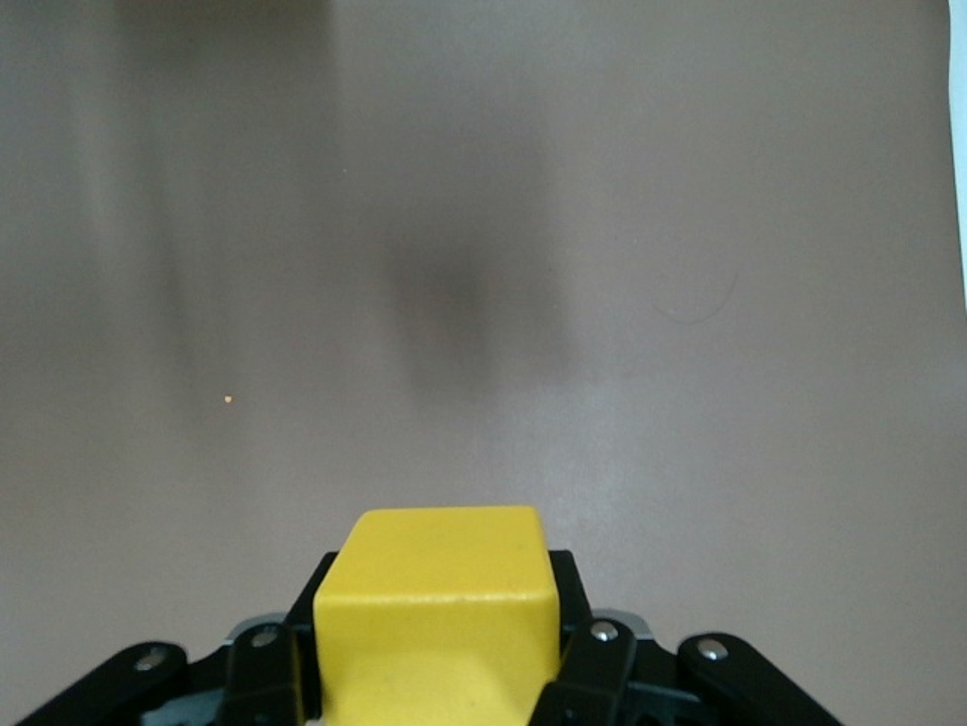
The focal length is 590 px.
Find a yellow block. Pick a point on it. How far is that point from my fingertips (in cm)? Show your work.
Where the fingertips would meet: at (448, 578), depth: about 16.4 cm
Yellow block: at (438, 620), depth: about 11.7 cm
Forward = object depth - fingertip depth = 11.7 - 16.4 = -4.7 cm
Right of the fingertips: about 0.1 cm
Down from the fingertips: about -0.9 cm
Distance = sqrt(forward^2 + right^2 + down^2) = sqrt((-4.7)^2 + 0.1^2 + (-0.9)^2) = 4.8 cm
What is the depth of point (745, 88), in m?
0.360
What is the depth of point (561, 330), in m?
0.376
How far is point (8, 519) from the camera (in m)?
0.405
